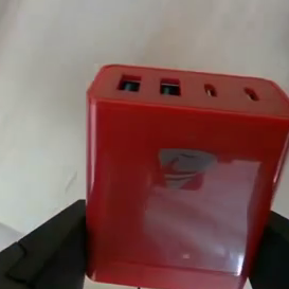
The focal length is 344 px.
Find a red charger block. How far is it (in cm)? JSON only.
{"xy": [183, 194], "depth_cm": 7.9}
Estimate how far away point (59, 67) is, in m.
0.130
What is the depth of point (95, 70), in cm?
13.0
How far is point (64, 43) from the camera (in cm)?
12.7
